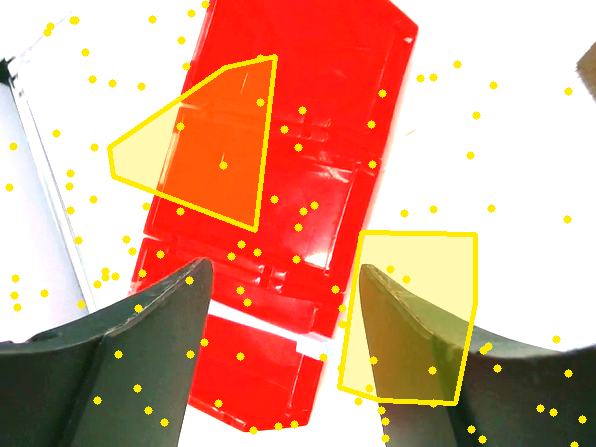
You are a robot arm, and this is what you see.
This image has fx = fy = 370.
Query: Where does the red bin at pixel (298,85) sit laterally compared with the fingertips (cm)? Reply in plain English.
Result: The left/right gap between the gripper fingers and the red bin at pixel (298,85) measures 0.3 centimetres right.
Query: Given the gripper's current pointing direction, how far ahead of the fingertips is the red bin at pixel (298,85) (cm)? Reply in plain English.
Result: Moving straight along its axis, the tool tip reaches the level of the red bin at pixel (298,85) after 26.3 centimetres.
